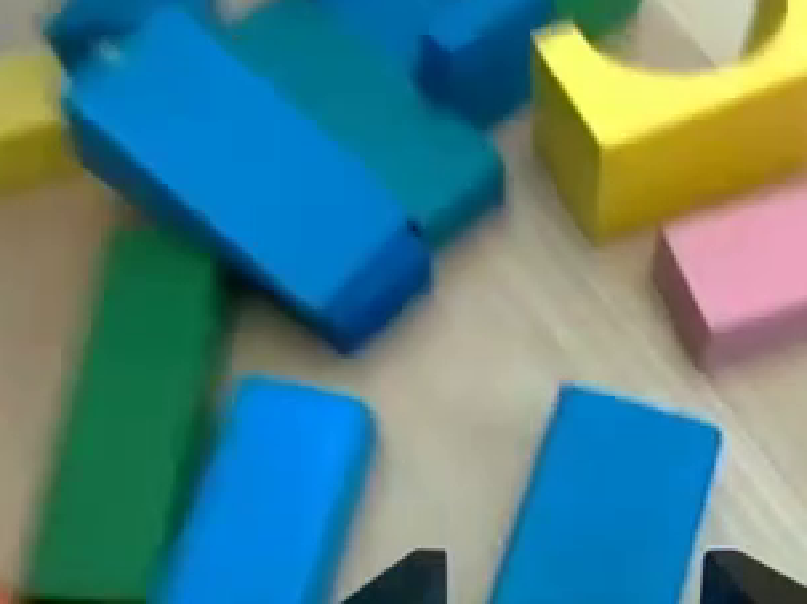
The longest measurement of the long blue block at pixel <195, 137> is around 7.1 cm.
For the long blue block at pixel <195, 137>, the width is 3.1 cm.
Relative to the camera, the yellow block at pixel <656, 139> sits at a depth of 15.8 cm.
